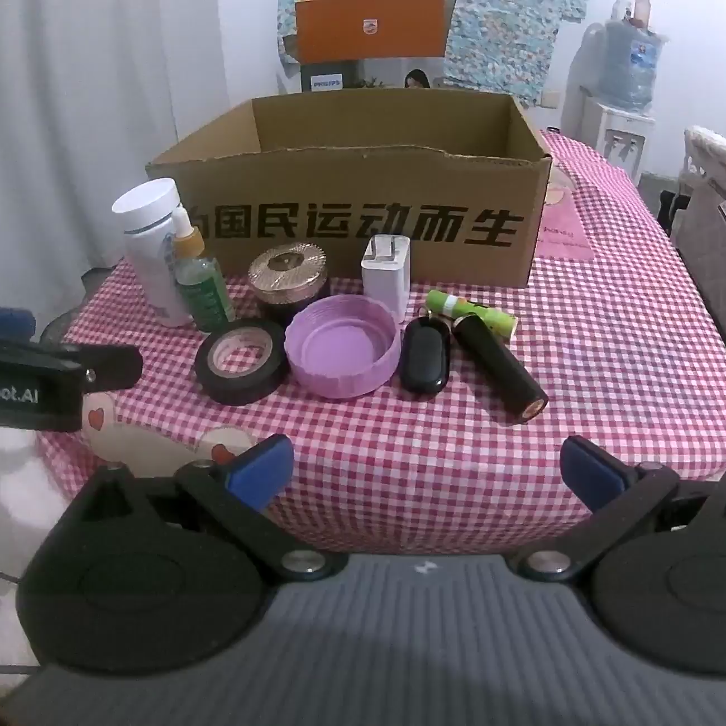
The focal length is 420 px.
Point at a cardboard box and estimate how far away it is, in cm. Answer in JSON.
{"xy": [449, 170], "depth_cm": 25.2}
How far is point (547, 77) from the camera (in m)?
1.57
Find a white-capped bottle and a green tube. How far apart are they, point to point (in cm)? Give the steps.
White-capped bottle: pixel (145, 210), depth ≈ 21.5 cm
Green tube: pixel (440, 303), depth ≈ 28.7 cm
Offset in the image plane ≈ 20.0 cm
Depth offset = 28.7 - 21.5 = 7.2 cm
Total distance = √(offset in the image plane² + depth offset²) = √(20.0² + 7.2²) = 21.3 cm
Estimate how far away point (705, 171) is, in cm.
60.9
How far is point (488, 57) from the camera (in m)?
1.53
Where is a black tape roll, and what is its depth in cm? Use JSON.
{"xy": [244, 386], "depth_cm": 23.1}
